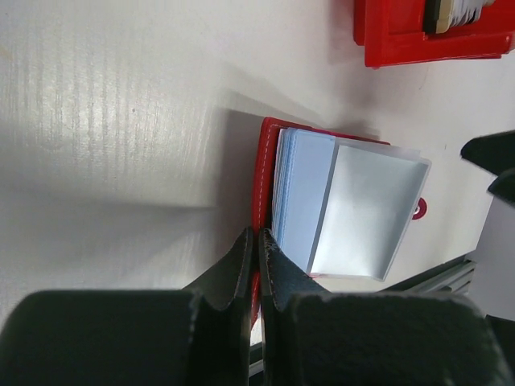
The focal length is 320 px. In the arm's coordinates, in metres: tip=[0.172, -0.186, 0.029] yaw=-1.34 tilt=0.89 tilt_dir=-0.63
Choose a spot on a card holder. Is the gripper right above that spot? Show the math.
Card holder: at (354, 209)
Spot straight below the gripper: (232, 222)
Error right in the picture ≈ 0.071 m
Error up in the picture ≈ -0.004 m
Picture right, in the arm's axes = (cos(yaw), sin(yaw)) = (cos(-1.34), sin(-1.34)) = (0.229, -0.973)
Picture up, in the arm's axes = (-sin(yaw), cos(yaw)) = (0.973, 0.229)
Move = error right × picture right + error up × picture up = 0.071 × (0.229, -0.973) + (-0.004) × (0.973, 0.229) = (0.012, -0.070) m
New position = tip + move = (0.172, -0.186) + (0.012, -0.070) = (0.184, -0.256) m
Length of the move = √(0.012² + (-0.070)²) = 0.071 m
Lined up (within 0.02 m)? 0.071 ≥ 0.02, so no
